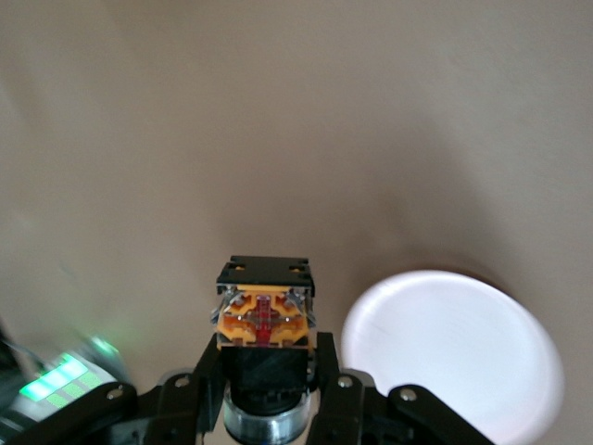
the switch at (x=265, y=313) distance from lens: 0.13 meters.
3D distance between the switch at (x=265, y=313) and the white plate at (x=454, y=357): 0.29 meters.
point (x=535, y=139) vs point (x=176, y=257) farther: Point (x=176, y=257).
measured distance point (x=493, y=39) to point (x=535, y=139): 0.09 meters.
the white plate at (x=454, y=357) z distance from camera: 0.35 meters.
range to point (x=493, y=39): 0.29 meters.
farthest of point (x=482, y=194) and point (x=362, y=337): Point (x=362, y=337).
